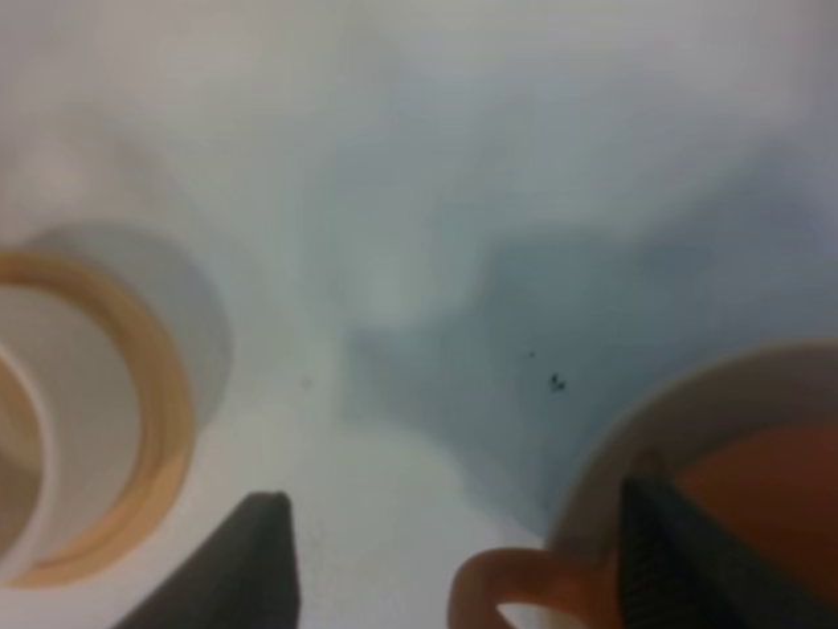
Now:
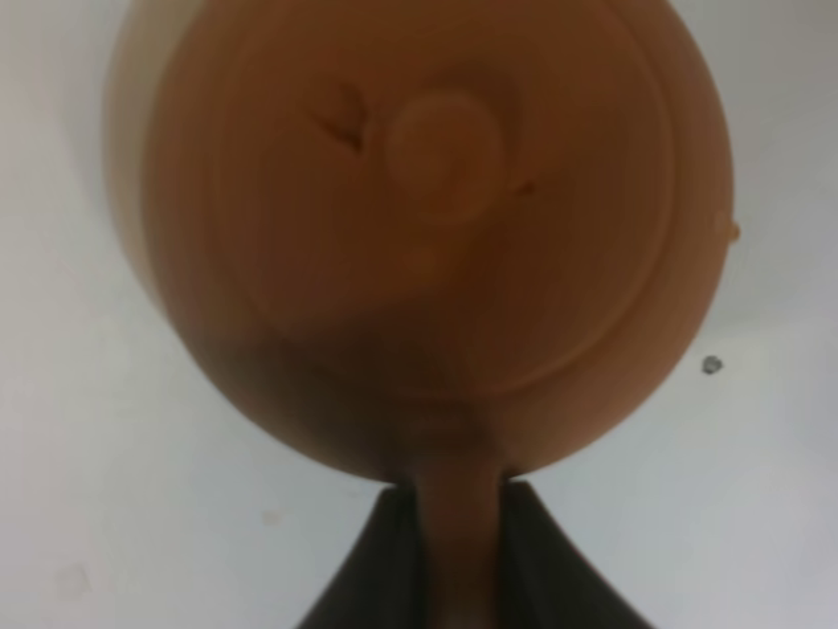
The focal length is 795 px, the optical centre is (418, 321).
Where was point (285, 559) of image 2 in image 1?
out of view
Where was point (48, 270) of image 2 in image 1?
[362, 594]
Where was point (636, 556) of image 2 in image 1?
out of view
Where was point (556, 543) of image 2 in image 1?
on the gripper
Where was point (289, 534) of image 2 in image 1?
out of view
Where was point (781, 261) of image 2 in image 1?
out of view
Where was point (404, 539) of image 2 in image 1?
on the gripper
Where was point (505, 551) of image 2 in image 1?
on the gripper
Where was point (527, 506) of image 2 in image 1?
on the gripper
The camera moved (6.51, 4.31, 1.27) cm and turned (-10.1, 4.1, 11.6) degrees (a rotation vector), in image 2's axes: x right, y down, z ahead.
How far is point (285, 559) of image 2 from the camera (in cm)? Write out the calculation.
Same point in image 1: out of view, so can't triangulate
Depth ≈ 20.1 cm
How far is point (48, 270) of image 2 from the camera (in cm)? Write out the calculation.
Same point in image 1: (362, 594)
Lens distortion: small
Corrected for the turn = (362, 594) rotated by (10.1, -4.1, -11.6) degrees = (349, 458)
Parallax in x = 349 − 48 = 301 px
Pixels from centre = 349 − 418 = -69 px
Depth = (focal length × move right − pixels from centre × move ahead) ÷ parallax = (795 × 6.51 − (-69) × 1.27) ÷ 301 = (5175.45 − (-87.63)) ÷ 301 = 5263.08 ÷ 301 = 17.5 cm
